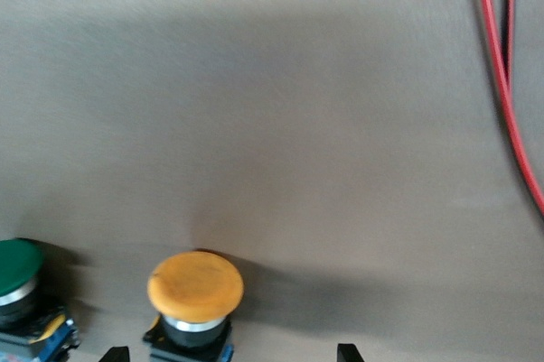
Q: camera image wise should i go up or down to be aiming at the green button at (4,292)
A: up
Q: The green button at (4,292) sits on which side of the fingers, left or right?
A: left
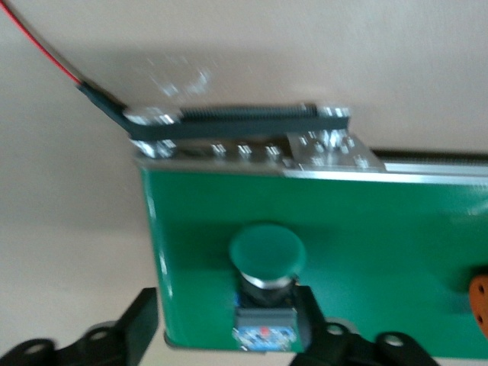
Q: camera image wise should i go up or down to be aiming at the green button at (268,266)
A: up
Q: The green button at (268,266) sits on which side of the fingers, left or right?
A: right
